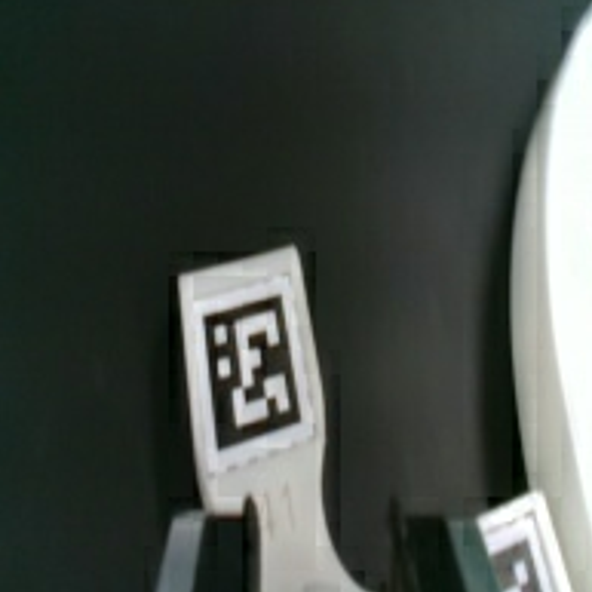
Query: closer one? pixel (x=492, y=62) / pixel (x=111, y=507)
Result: Pixel (x=111, y=507)
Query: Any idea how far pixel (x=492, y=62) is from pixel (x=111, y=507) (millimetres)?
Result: 149 millimetres
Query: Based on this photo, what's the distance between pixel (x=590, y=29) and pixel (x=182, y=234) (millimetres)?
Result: 135 millimetres
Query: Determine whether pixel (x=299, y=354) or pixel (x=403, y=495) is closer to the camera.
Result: Pixel (x=299, y=354)
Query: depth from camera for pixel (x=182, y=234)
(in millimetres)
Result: 134 millimetres
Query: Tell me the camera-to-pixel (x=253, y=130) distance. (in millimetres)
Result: 148 millimetres
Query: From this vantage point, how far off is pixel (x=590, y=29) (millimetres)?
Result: 158 millimetres
